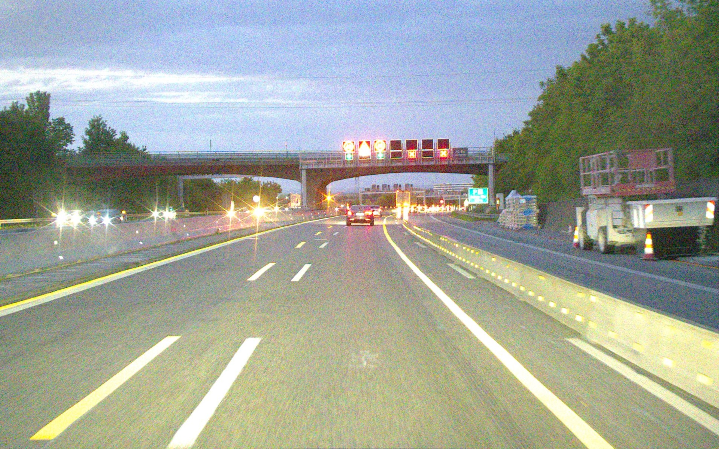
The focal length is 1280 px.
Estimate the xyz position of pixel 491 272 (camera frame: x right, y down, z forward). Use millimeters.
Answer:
(2704, 1061, 25835)

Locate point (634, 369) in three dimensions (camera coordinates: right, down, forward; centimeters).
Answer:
(256, 137, 1184)

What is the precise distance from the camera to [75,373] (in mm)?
11437

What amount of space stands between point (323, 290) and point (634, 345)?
1062cm

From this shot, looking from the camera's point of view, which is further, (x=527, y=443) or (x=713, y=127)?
(x=713, y=127)

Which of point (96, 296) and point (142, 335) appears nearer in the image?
point (142, 335)

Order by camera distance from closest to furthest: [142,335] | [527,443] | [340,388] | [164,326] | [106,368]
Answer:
[527,443]
[340,388]
[106,368]
[142,335]
[164,326]

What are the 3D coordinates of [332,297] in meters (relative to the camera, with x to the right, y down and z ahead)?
(-0.39, 1.22, 20.30)

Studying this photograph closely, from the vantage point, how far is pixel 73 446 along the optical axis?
8036 millimetres

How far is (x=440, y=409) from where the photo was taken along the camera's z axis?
947 cm

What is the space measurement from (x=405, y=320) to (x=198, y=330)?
2.91 m

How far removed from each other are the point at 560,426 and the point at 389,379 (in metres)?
2.54

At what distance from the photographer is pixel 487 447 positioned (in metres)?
8.05

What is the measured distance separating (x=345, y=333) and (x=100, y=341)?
9.26 feet

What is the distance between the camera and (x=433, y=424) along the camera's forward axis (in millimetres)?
8894

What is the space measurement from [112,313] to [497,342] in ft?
19.2

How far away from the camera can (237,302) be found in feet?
63.1

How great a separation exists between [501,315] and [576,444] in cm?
910

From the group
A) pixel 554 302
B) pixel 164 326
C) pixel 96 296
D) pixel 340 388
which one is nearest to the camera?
pixel 340 388

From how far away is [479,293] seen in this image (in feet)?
69.5

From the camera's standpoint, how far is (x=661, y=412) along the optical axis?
9.41 m

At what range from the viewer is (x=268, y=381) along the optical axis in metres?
10.9

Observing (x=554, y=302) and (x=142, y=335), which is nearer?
(x=142, y=335)
